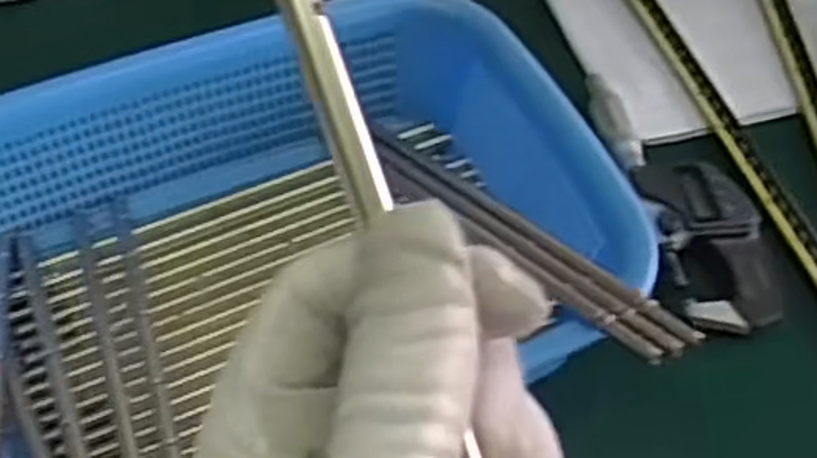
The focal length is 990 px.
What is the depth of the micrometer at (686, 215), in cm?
49.0
